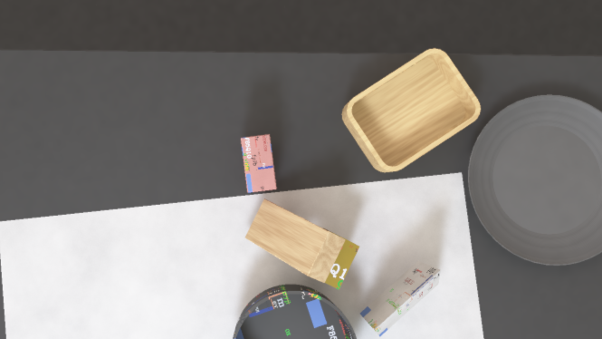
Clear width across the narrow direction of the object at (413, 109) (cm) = 7.9
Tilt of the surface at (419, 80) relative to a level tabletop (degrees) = 0
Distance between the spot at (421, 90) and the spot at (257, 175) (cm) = 21.4
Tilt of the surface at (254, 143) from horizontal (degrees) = 0
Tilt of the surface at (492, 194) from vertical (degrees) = 71
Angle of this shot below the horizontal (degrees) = 85
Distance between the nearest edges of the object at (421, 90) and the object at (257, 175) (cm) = 8.5
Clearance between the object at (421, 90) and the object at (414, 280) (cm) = 10.0
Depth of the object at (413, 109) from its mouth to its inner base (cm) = 3.4
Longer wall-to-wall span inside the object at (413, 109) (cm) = 11.4
